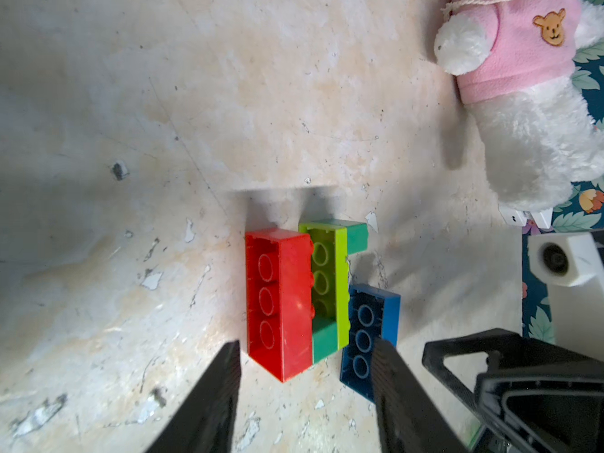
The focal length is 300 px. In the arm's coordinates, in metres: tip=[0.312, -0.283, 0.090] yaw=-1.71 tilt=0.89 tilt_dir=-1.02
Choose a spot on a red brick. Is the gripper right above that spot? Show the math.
Red brick: pixel (279, 300)
Spot straight below the gripper: (206, 299)
Offset right in the image ≈ 0.022 m
Offset up in the image ≈ 0.002 m
Image right, in the arm's axes = (cos(yaw), sin(yaw)) = (cos(-1.71), sin(-1.71)) = (-0.139, -0.990)
Image up, in the arm's axes = (-sin(yaw), cos(yaw)) = (0.990, -0.139)
Move = offset right × image right + offset up × image up = 0.022 × (-0.139, -0.990) + 0.002 × (0.990, -0.139) = (-0.001, -0.022) m
Goal = tip + move = (0.312, -0.283) + (-0.001, -0.022) = (0.311, -0.305) m
Distance to move = √((-0.001)² + (-0.022)²) = 0.022 m
Lined up (within 0.02 m)? 0.022 ≥ 0.02, so no
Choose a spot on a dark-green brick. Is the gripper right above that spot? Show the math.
Dark-green brick: pixel (324, 334)
Spot straight below the gripper: (206, 299)
Offset right in the image ≈ 0.052 m
Offset up in the image ≈ -0.022 m
Image right, in the arm's axes = (cos(yaw), sin(yaw)) = (cos(-1.71), sin(-1.71)) = (-0.139, -0.990)
Image up, in the arm's axes = (-sin(yaw), cos(yaw)) = (0.990, -0.139)
Move = offset right × image right + offset up × image up = 0.052 × (-0.139, -0.990) + (-0.022) × (0.990, -0.139) = (-0.029, -0.048) m
Goal = tip + move = (0.312, -0.283) + (-0.029, -0.048) = (0.283, -0.331) m
Distance to move = √((-0.029)² + (-0.048)²) = 0.056 m
Lined up (within 0.02 m)? 0.056 ≥ 0.02, so no
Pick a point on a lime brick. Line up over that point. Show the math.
Lime brick: pixel (330, 276)
Spot straight below the gripper: (206, 299)
Offset right in the image ≈ 0.061 m
Offset up in the image ≈ 0.005 m
Image right, in the arm's axes = (cos(yaw), sin(yaw)) = (cos(-1.71), sin(-1.71)) = (-0.139, -0.990)
Image up, in the arm's axes = (-sin(yaw), cos(yaw)) = (0.990, -0.139)
Move = offset right × image right + offset up × image up = 0.061 × (-0.139, -0.990) + 0.005 × (0.990, -0.139) = (-0.004, -0.061) m
Goal = tip + move = (0.312, -0.283) + (-0.004, -0.061) = (0.308, -0.344) m
Distance to move = √((-0.004)² + (-0.061)²) = 0.061 m
Lined up to begin with (within 0.02 m)? 0.061 ≥ 0.02, so no
